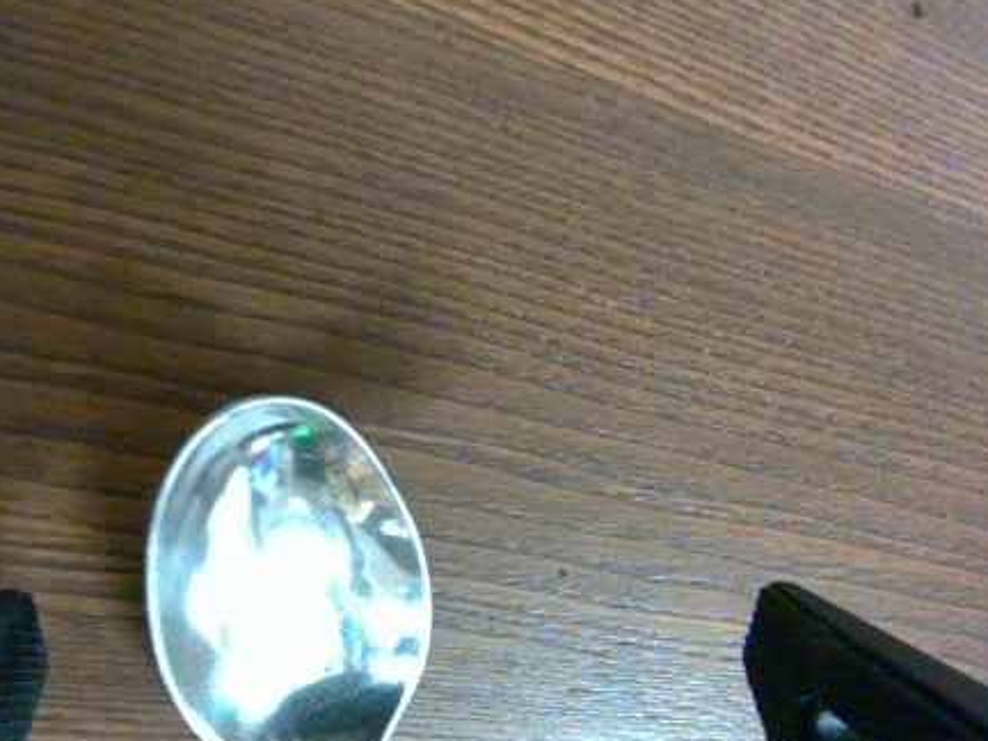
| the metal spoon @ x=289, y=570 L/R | left |
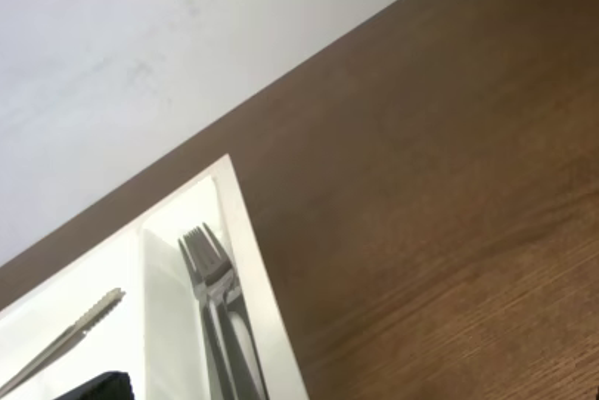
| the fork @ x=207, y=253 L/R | left |
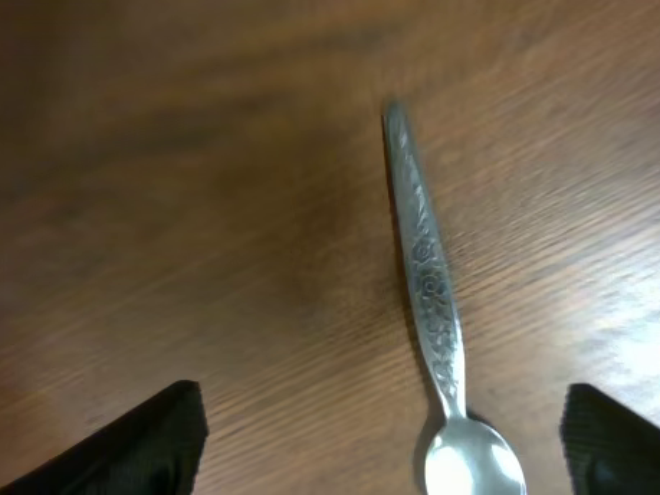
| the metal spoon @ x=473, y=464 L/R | right |
